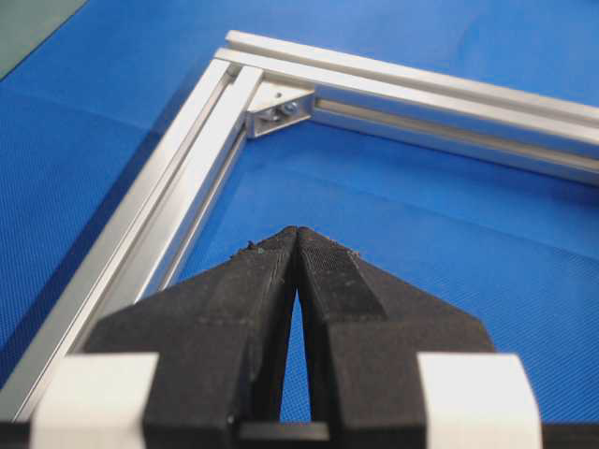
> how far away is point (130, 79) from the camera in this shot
11.1 in
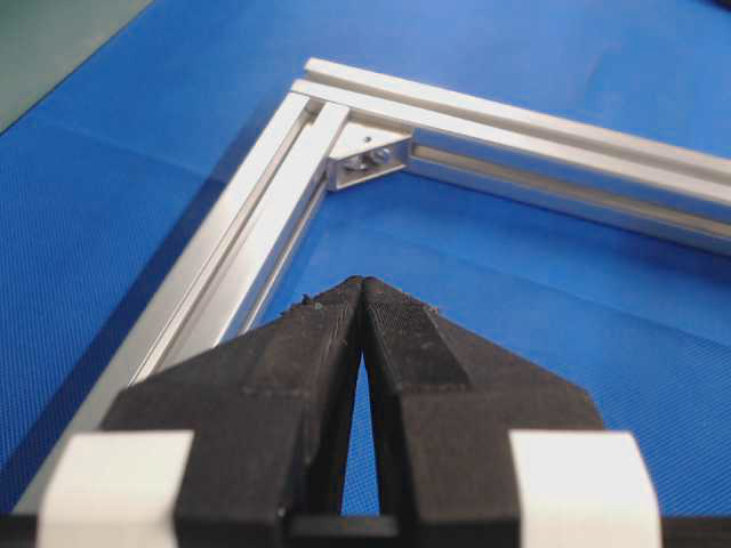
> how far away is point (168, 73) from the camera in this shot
11.6 in
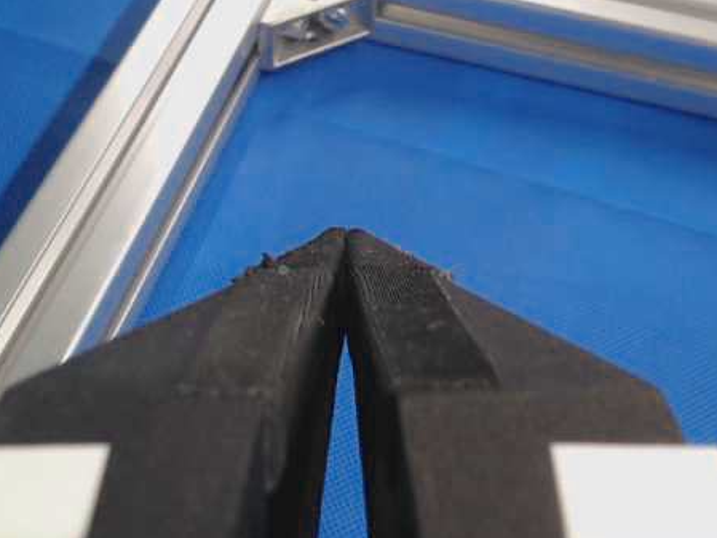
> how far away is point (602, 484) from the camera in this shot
2.6 in
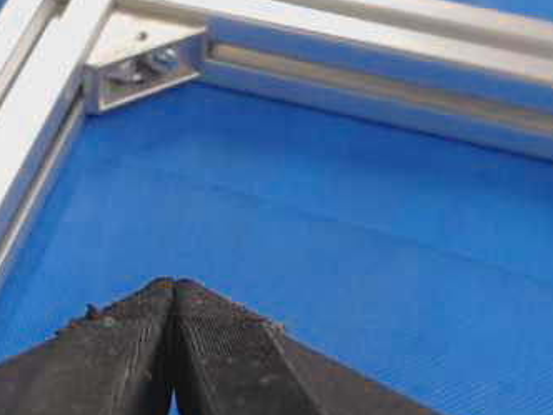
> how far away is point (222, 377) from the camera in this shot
3.9 in
